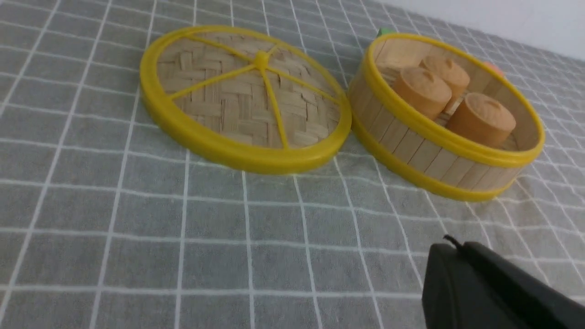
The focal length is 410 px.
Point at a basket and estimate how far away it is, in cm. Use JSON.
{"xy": [466, 170], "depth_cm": 39.7}
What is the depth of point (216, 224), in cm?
30.6
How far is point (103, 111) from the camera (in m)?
0.35
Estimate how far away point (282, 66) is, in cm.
42.5
